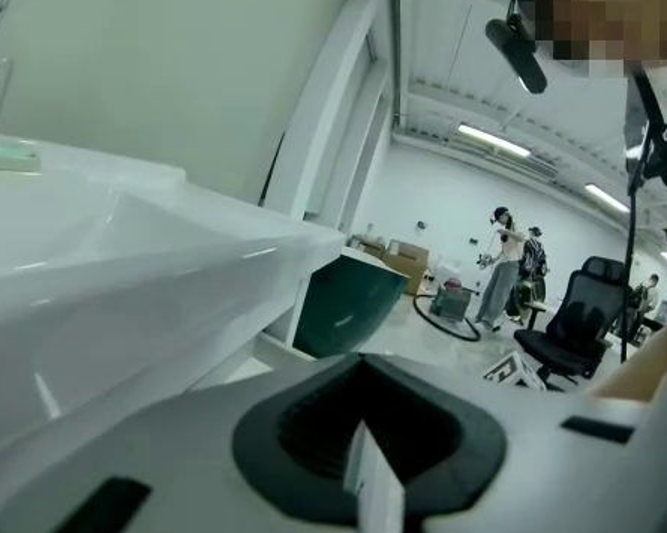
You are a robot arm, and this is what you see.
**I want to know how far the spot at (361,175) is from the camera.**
282 centimeters

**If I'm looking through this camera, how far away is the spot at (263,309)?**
29 centimeters

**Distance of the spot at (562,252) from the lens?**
313 centimeters

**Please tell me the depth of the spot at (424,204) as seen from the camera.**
373 centimeters

